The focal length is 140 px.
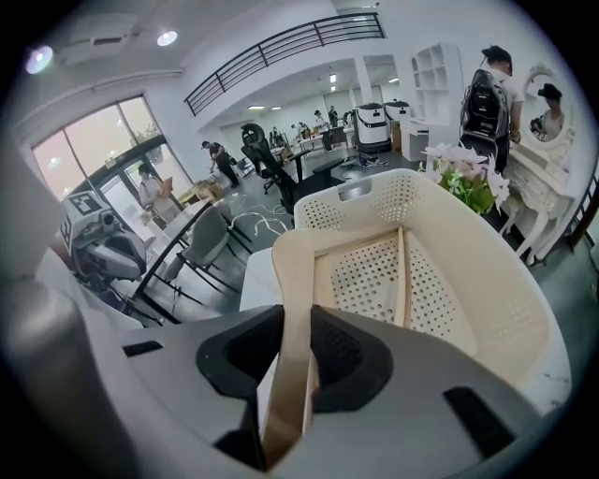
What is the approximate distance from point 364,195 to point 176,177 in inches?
211.10

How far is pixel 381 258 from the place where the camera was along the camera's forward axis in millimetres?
276

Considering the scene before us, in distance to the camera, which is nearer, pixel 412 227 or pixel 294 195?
pixel 412 227

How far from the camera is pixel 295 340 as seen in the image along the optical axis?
0.098 m

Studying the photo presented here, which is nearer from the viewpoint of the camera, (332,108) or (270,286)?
(270,286)

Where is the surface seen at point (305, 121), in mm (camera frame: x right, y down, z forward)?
(210, -3890, 3926)

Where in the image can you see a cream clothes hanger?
[292, 272]

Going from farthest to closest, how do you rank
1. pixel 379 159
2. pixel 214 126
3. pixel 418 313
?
pixel 214 126 → pixel 379 159 → pixel 418 313

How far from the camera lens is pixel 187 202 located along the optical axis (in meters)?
3.561

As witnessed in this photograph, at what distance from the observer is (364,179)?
9.96 inches

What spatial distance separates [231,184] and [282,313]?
17.468 feet

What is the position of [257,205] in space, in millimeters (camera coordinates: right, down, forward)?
(-772, -600, 2538)

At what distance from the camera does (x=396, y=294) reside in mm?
217

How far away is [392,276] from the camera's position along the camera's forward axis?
242 mm

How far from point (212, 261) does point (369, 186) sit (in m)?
1.237

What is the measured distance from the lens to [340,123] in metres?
3.649

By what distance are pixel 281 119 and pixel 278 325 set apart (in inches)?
223.21

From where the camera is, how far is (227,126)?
4.130 meters
